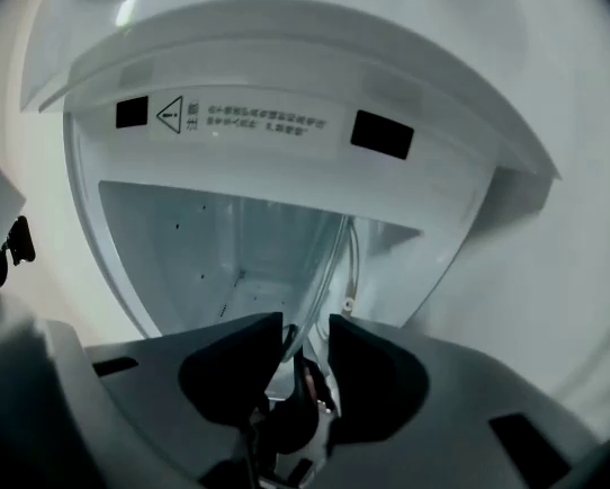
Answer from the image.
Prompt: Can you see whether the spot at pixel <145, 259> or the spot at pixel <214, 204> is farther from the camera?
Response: spot at pixel <214, 204>

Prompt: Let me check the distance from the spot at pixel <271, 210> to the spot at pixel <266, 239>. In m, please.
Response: 0.069

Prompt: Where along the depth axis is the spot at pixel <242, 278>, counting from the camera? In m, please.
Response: 0.392

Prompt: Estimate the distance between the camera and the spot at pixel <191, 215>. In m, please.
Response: 0.205

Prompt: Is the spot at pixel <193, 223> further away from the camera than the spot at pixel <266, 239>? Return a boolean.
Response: false

